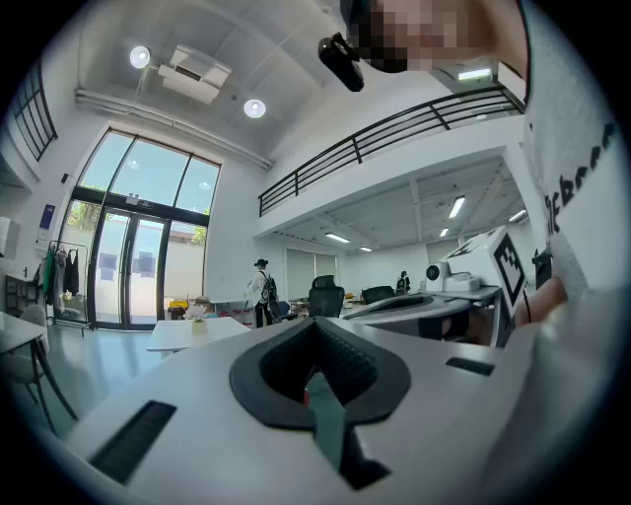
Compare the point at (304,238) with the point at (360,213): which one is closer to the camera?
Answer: the point at (360,213)
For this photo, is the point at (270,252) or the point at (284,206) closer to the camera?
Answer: the point at (284,206)
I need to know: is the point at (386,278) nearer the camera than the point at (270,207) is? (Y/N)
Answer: N
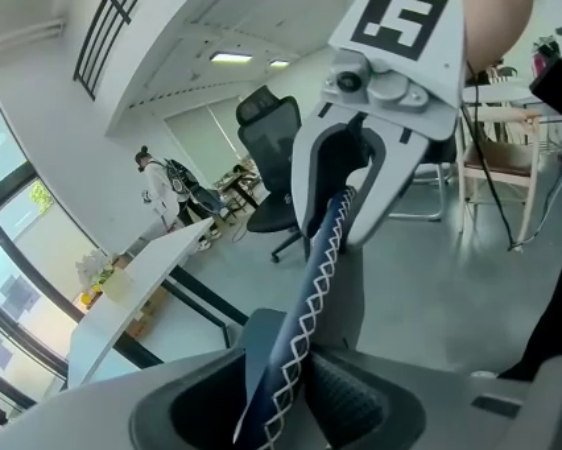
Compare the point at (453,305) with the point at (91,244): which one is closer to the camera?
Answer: the point at (453,305)
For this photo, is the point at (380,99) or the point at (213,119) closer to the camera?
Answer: the point at (380,99)
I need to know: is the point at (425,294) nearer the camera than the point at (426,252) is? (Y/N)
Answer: Y
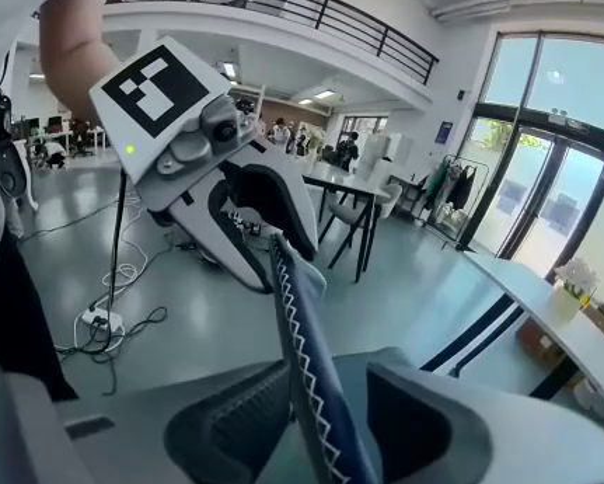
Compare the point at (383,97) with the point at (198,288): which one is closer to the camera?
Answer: the point at (198,288)
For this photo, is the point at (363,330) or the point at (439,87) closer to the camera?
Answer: the point at (363,330)
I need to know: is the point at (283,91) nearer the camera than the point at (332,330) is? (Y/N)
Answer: N
